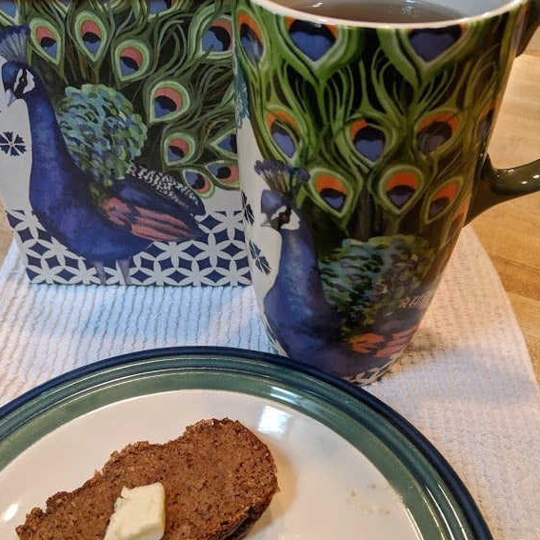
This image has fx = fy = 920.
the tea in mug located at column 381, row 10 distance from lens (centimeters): 34.0
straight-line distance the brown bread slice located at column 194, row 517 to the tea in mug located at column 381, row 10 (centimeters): 19.9
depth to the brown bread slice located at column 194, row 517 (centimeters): 33.8
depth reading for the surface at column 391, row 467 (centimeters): 34.6
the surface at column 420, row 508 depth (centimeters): 33.3
